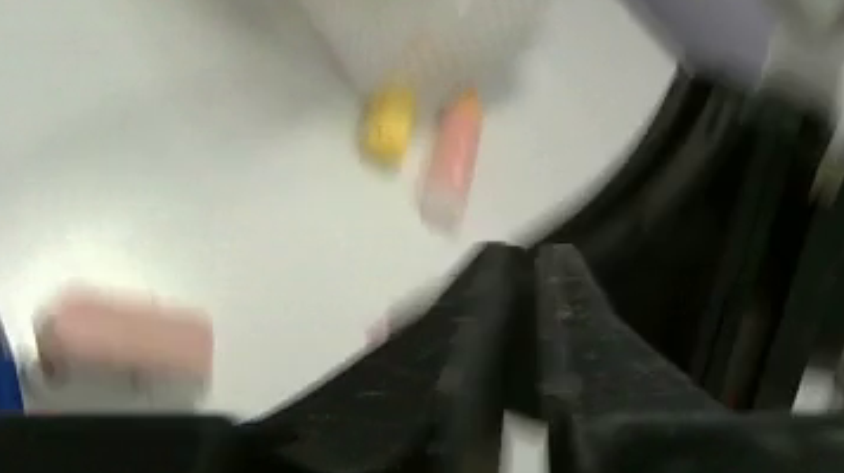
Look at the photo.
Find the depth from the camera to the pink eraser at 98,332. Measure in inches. Around 12.6 in.
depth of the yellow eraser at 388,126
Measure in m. I'd estimate 0.484 m.
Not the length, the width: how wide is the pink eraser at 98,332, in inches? Close to 0.9 in.
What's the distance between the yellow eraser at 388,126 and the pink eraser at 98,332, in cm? Approximately 19.5 cm.
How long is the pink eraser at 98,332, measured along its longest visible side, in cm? I make the pink eraser at 98,332 about 5.9 cm.
